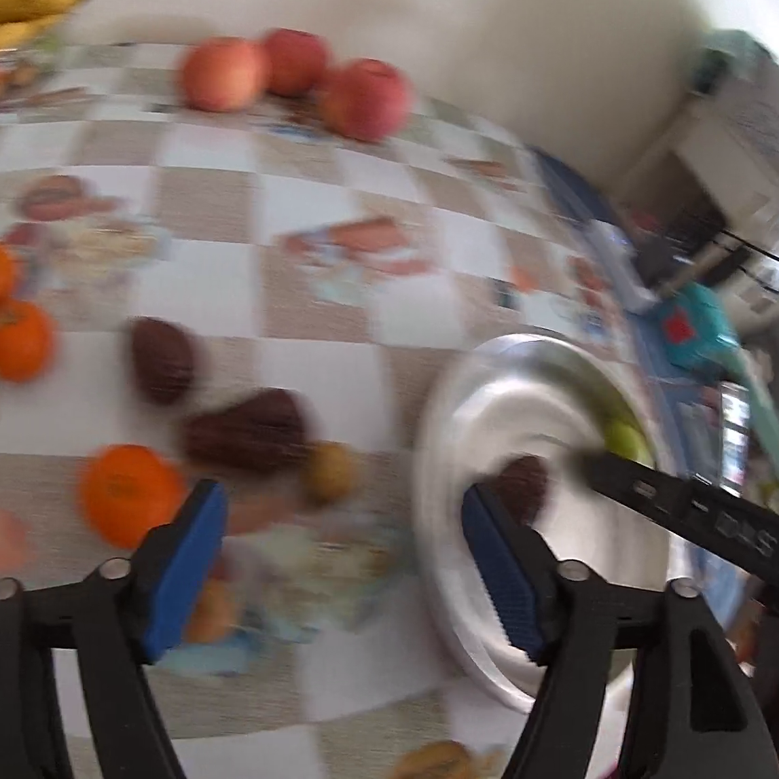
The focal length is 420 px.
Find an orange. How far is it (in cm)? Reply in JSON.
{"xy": [130, 492], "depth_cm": 12.6}
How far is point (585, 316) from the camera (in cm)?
33.1
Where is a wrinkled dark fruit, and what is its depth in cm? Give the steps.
Location: (259, 434)
Edge pixels: (235, 404), (255, 471)
Size in the image = √((255 − 235)² + (471 − 404)²) = 70 px
Real size ≈ 2.8 cm
Distance from the camera = focal length × real size / size in the image = 420 × 2.8 / 70 = 16.8 cm
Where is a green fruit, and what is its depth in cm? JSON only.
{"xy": [625, 440], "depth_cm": 23.7}
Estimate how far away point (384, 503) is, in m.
0.193
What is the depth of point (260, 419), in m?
0.161
